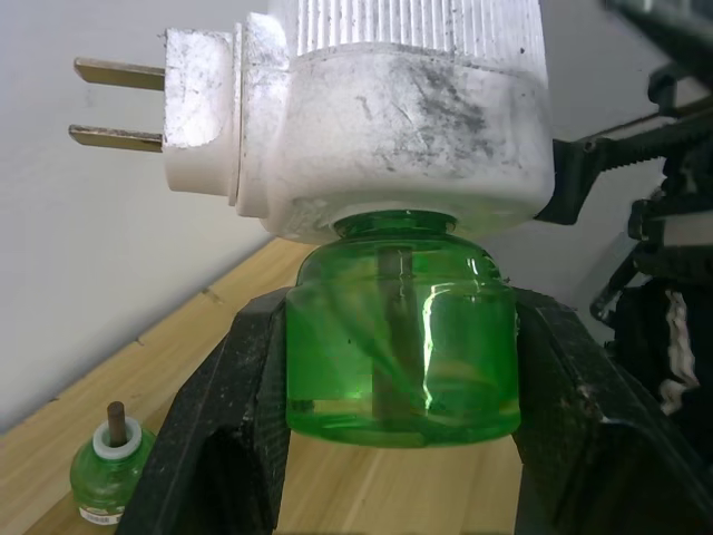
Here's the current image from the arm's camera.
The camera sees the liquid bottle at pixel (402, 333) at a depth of three inches.
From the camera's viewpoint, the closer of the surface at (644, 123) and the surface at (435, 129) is the surface at (435, 129).
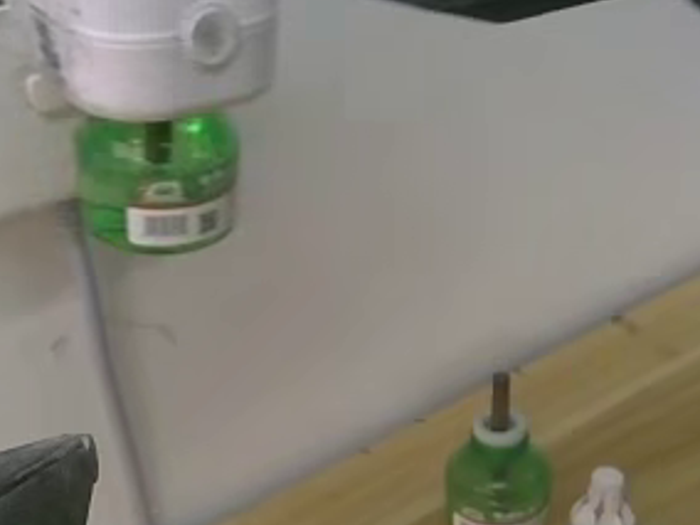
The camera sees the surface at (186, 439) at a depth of seventeen inches.
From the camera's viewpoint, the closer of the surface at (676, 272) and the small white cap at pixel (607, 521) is the small white cap at pixel (607, 521).
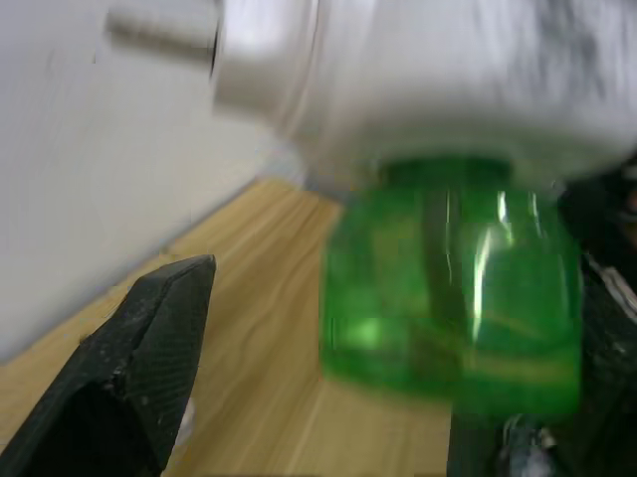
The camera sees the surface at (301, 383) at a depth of twelve inches.
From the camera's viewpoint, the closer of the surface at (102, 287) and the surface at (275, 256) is the surface at (102, 287).
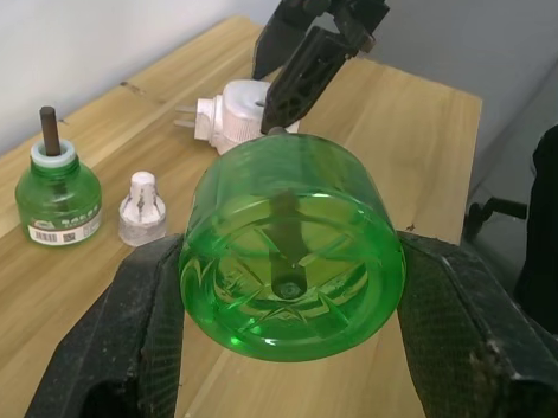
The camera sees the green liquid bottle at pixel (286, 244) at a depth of three inches.
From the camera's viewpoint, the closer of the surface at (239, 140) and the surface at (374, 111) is the surface at (239, 140).
